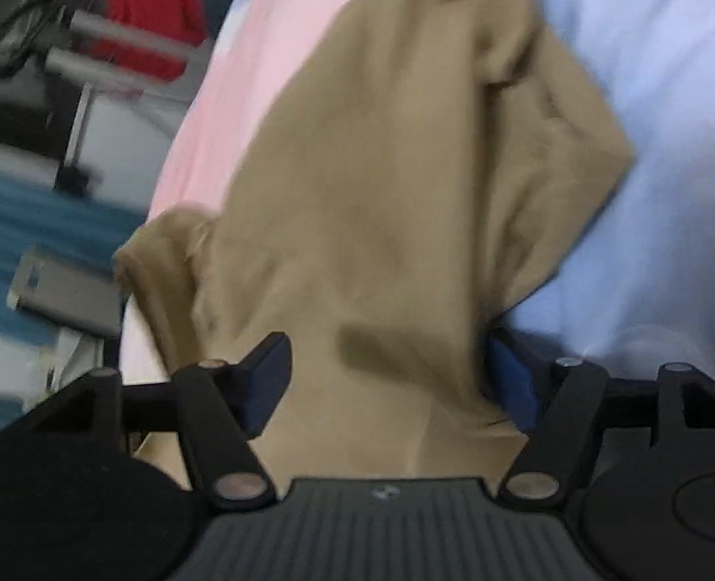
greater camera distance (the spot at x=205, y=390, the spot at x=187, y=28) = The spot at x=187, y=28
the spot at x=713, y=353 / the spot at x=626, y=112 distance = 69 millimetres
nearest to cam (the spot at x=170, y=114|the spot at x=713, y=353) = The spot at x=713, y=353
